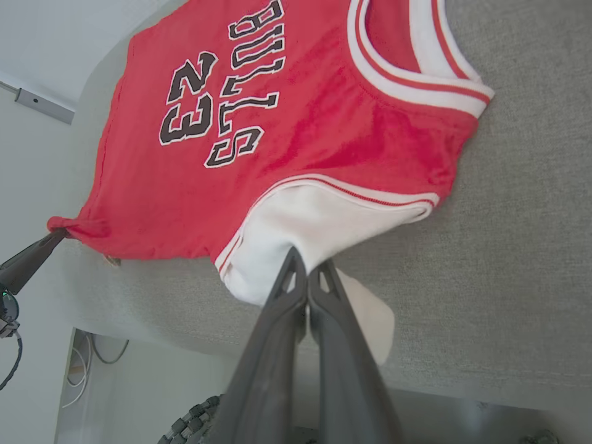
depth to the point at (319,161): 19.3 cm
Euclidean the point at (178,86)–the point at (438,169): 28.4 cm
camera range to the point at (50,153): 84.7 cm
